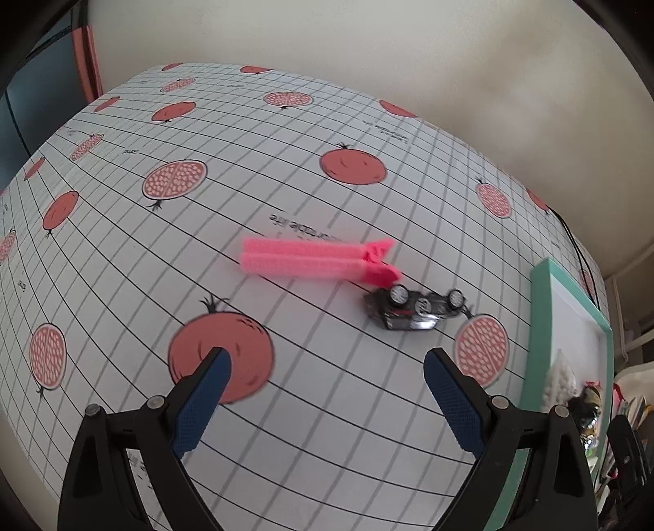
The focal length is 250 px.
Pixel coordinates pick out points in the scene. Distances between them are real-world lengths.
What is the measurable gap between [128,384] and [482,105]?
22.92 inches

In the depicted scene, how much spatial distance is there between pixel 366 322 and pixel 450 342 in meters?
0.07

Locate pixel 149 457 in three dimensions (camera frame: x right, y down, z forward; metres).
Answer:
(-0.046, 0.046, 0.041)

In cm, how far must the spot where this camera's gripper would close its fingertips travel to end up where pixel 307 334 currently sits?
3.2

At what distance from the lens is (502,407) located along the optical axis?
2.40 inches

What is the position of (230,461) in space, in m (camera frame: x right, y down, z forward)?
(-0.058, 0.109, 0.116)

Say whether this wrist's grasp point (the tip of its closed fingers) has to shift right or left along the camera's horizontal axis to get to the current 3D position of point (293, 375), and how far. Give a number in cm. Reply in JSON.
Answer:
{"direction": "left", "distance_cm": 2.0}

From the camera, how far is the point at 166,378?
13.0 cm

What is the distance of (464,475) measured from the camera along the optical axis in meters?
0.13

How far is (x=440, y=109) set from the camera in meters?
0.34

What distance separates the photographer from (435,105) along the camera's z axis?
0.34 m

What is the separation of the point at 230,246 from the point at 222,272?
0.02 metres

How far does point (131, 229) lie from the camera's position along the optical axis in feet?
0.56

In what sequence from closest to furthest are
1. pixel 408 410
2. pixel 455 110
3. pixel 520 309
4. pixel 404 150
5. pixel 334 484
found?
pixel 334 484 < pixel 408 410 < pixel 520 309 < pixel 404 150 < pixel 455 110

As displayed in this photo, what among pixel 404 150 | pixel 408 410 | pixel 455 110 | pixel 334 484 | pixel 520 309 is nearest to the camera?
pixel 334 484

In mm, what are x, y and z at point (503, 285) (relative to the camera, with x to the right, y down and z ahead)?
(180, 3, 210)

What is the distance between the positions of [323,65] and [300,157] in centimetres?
32.4

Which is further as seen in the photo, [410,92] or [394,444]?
[410,92]

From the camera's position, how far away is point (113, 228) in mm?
166

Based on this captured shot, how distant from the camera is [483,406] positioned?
0.06 meters

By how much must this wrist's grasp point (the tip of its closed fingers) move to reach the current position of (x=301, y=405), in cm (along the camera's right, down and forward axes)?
(-1.5, 4.0, 0.9)

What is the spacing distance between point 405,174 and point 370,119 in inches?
4.82

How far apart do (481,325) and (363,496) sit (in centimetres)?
16.4

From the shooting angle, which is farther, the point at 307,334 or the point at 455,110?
the point at 455,110

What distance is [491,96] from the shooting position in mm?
269

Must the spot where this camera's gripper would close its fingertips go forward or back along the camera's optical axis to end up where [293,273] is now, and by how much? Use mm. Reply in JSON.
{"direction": "forward", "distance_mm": 32}
